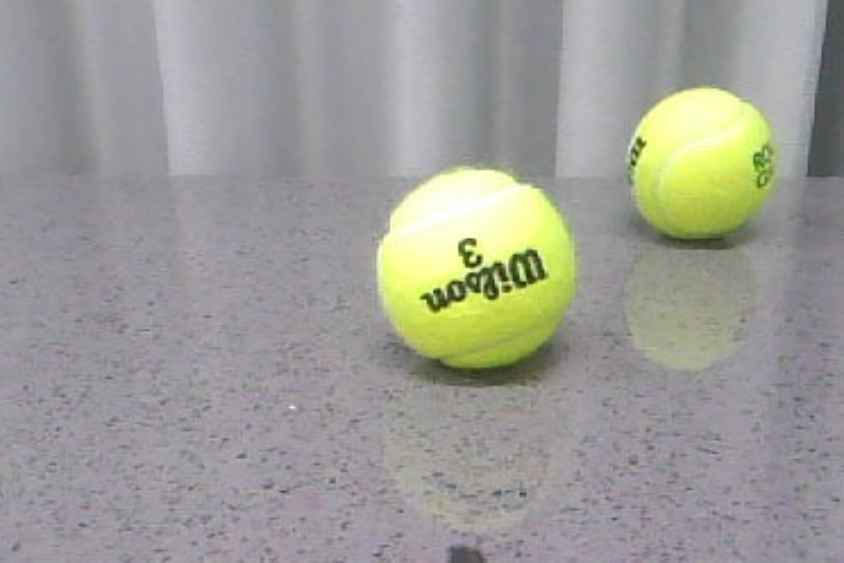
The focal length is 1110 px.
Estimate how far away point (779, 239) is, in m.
0.53
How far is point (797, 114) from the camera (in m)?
0.63
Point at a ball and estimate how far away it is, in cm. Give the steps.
Pixel: (477, 253)
Opposite edges: (476, 169), (476, 368)
Span in pixels = 368 - 169 = 199 px
Actual span ≈ 6.7 cm
Distance = focal length · actual span / span in pixels = 1110 · 6.7 / 199 = 37.4 cm
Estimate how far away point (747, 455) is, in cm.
32.9
